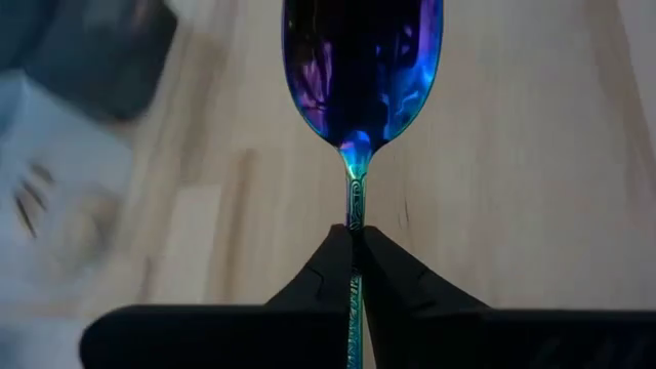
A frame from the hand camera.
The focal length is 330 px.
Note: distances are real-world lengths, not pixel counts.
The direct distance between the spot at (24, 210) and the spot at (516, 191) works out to 28.4 cm.
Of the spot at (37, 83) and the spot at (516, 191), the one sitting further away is the spot at (37, 83).
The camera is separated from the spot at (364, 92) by 9.8 cm.
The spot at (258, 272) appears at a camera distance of 19.7 cm.
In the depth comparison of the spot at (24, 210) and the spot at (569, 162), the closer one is the spot at (569, 162).
